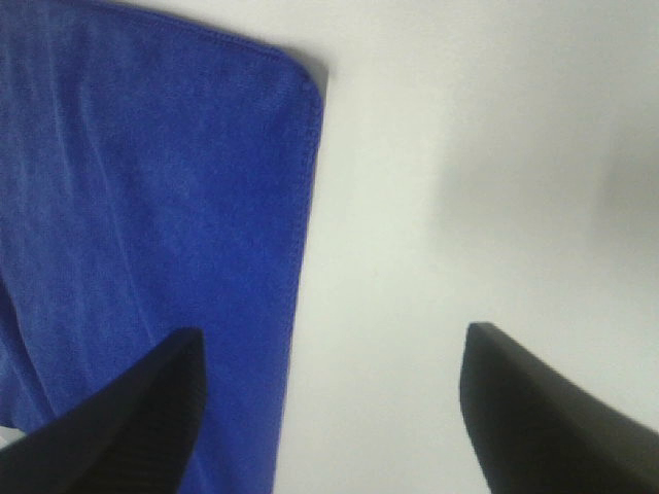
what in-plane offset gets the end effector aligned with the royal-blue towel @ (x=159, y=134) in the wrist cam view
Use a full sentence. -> Along its own axes, the gripper should go toward the royal-blue towel by 7.9 centimetres to the left and 2.6 centimetres up.
